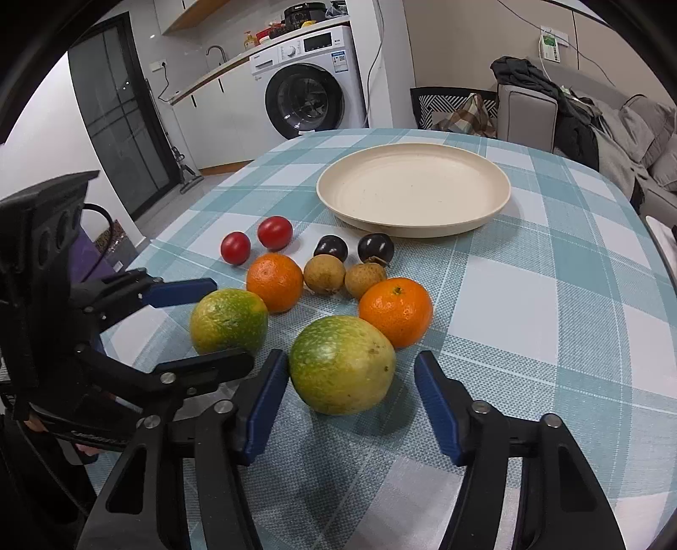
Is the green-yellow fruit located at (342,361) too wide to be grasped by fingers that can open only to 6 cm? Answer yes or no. No.
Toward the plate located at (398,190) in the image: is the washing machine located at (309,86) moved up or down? Down.
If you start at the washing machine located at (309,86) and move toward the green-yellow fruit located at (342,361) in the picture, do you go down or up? Down.
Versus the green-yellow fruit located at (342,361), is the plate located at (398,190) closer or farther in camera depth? Farther.
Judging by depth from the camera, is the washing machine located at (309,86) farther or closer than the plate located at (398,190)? Farther.
